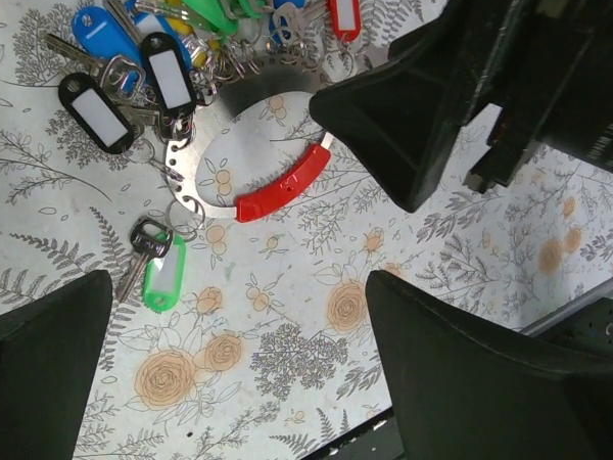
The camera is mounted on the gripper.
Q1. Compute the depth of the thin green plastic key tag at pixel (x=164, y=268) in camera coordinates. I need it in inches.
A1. Depth: 10.6 inches.

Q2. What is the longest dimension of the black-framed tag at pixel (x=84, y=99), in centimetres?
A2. Roughly 4.9 centimetres at its longest.

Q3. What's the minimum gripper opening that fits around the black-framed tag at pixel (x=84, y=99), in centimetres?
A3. Something like 2.1 centimetres.

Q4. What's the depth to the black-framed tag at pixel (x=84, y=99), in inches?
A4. Somewhere near 9.2 inches.

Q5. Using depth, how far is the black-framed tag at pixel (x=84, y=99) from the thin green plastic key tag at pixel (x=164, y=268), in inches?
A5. 4.2 inches or so.

